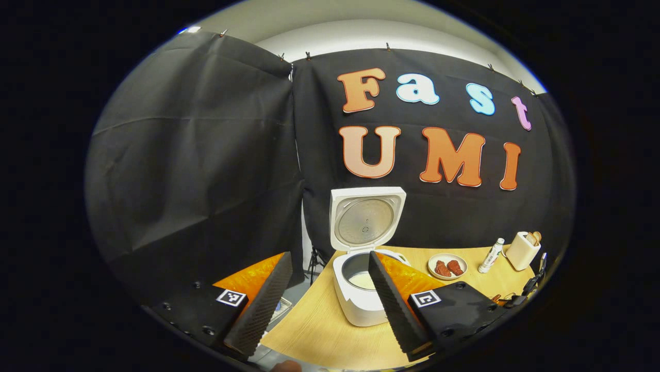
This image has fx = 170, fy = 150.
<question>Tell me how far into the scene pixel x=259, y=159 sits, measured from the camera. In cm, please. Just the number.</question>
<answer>69.1</answer>
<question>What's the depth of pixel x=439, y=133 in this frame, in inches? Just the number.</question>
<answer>24.9</answer>
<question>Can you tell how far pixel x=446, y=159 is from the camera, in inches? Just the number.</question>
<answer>25.6</answer>
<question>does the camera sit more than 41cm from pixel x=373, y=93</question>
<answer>yes</answer>
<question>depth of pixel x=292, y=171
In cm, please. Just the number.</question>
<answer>91.8</answer>
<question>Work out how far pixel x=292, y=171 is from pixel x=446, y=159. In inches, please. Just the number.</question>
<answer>32.8</answer>
